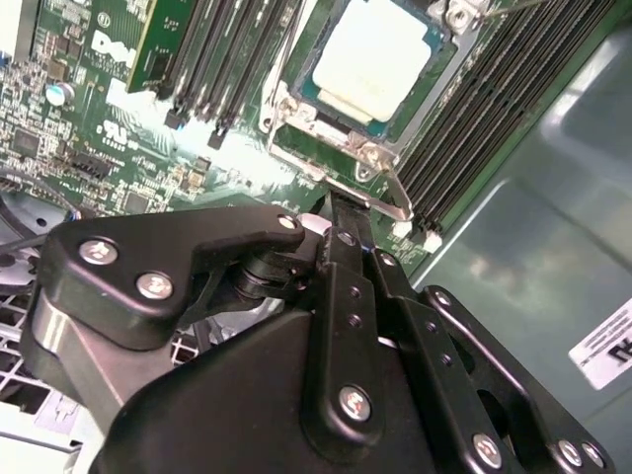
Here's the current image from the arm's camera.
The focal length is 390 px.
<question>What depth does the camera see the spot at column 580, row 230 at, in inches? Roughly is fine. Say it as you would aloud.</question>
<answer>Six inches.</answer>
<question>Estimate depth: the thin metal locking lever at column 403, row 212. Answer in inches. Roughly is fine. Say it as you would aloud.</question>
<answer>Eight inches.</answer>
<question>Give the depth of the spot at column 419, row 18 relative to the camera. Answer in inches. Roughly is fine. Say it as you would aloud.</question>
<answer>Seven inches.</answer>
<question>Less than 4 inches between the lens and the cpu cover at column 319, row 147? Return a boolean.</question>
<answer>False</answer>
